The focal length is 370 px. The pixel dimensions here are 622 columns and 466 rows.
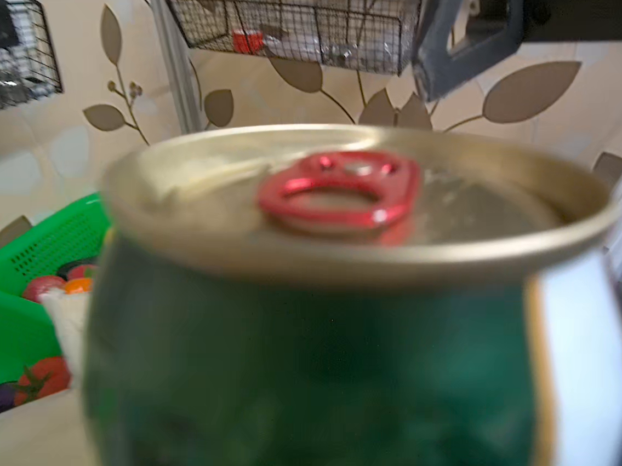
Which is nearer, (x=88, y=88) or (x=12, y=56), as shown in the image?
(x=12, y=56)

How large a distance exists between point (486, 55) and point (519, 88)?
22.91 inches

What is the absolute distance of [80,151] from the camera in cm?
68.7

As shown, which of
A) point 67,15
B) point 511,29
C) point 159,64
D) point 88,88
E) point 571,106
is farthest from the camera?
point 159,64

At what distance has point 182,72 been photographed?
2.754 ft

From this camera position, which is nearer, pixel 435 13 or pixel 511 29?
pixel 435 13

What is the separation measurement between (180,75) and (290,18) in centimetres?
32.0

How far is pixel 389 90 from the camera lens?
69.9 centimetres

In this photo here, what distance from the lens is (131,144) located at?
78.1 centimetres

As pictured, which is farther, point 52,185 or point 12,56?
point 52,185

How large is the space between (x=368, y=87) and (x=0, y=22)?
522 millimetres

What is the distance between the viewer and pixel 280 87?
789 millimetres

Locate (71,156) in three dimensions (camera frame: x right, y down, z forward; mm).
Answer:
(-401, -117, 673)

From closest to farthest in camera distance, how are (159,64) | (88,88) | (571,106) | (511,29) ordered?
(511,29) → (571,106) → (88,88) → (159,64)

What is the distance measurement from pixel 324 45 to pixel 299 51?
41mm

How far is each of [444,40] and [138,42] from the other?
797mm

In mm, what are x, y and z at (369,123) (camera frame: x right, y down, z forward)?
(121, -205, 750)

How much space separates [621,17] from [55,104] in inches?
28.69

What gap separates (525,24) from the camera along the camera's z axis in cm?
14.9

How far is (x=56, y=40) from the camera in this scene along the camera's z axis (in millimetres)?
622

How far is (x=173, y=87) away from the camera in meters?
0.851

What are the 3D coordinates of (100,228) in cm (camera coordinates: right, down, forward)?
(-38.0, -0.4, 71.0)

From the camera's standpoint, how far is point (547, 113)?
60.6 cm
